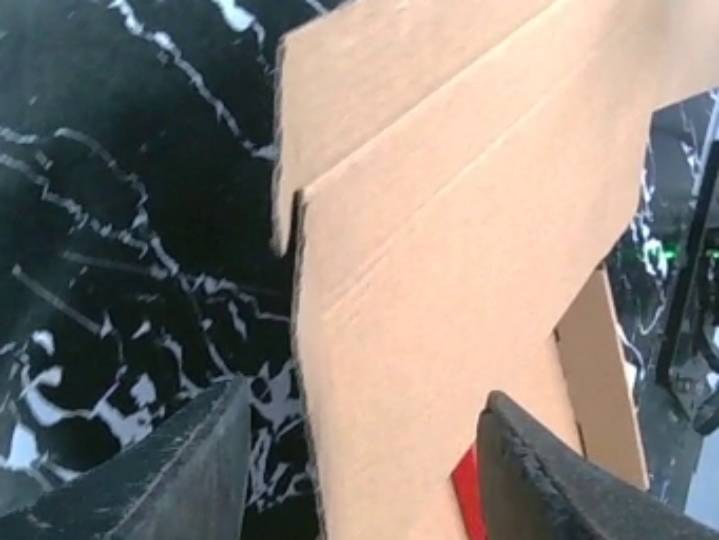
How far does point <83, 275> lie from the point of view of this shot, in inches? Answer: Point <83, 275> sits 7.6 in from the camera.
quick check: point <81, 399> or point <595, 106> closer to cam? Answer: Of point <595, 106> and point <81, 399>, the one nearer the lens is point <81, 399>.
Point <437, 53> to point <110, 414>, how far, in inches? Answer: A straight line from point <437, 53> to point <110, 414> would be 4.5 in long.
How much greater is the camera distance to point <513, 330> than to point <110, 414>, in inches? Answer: Point <513, 330> sits deeper in the scene than point <110, 414>, by 2.7 in.
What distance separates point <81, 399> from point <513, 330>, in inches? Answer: A straight line from point <81, 399> to point <513, 330> would be 5.4 in long.
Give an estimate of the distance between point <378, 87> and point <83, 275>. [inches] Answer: In the real scene, point <378, 87> and point <83, 275> are separated by 3.3 in, point to point.
